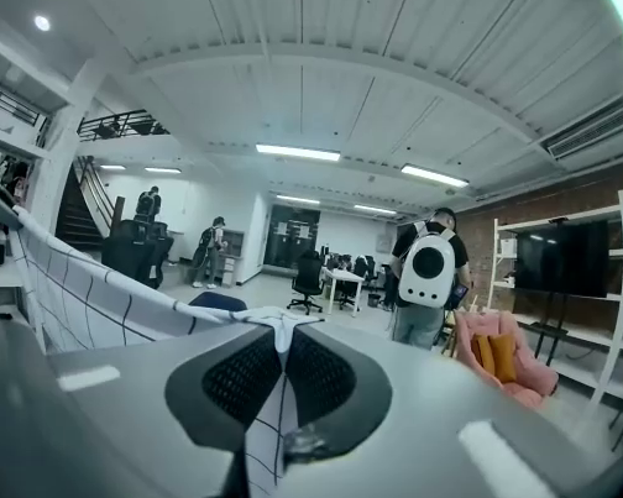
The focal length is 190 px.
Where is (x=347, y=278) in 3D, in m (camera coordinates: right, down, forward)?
(0.679, 0.554, 3.485)

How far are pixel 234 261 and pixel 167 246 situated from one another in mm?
2083

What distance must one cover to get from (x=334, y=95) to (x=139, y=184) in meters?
5.190

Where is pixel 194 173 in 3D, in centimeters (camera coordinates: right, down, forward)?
(-287.4, -184.0, 381.3)

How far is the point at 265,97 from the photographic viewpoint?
5.628 feet

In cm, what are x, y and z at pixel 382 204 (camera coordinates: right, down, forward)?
(194.5, -117.1, 487.1)

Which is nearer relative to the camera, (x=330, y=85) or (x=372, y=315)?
(x=330, y=85)

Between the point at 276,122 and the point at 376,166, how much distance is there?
6.264 feet

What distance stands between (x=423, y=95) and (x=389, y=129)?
68.1cm

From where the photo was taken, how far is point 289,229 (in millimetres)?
5197

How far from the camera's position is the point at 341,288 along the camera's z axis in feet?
13.692

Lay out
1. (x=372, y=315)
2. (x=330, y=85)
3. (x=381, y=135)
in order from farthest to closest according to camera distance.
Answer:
(x=372, y=315) > (x=381, y=135) > (x=330, y=85)

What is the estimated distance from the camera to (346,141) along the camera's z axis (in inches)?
99.83

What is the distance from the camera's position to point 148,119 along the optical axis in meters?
2.910

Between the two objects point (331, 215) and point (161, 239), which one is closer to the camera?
point (161, 239)

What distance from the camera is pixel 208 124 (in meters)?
2.236

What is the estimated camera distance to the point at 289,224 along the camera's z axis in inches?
204.45

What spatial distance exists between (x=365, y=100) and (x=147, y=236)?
8.329 ft

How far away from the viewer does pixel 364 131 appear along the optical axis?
2236 mm

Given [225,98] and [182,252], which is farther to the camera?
[182,252]

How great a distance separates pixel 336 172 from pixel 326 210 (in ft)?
4.990

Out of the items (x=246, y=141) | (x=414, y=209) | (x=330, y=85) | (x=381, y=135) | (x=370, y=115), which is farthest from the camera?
(x=414, y=209)

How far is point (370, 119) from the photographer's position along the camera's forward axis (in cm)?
196.6
